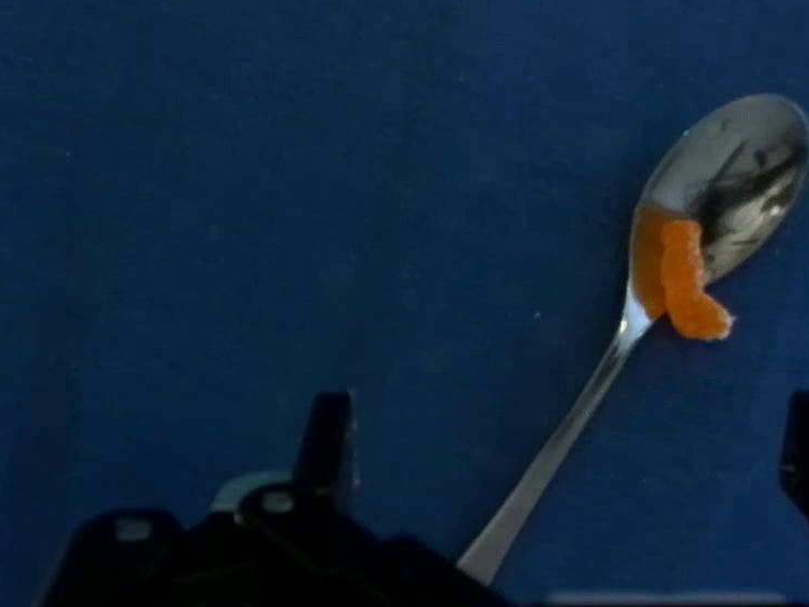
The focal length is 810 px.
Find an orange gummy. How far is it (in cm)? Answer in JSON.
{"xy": [703, 319], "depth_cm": 20.7}
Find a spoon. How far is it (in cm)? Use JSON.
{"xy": [731, 171], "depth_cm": 20.8}
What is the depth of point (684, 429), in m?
0.22
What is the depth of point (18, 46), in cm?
20.6
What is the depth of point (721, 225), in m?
0.21
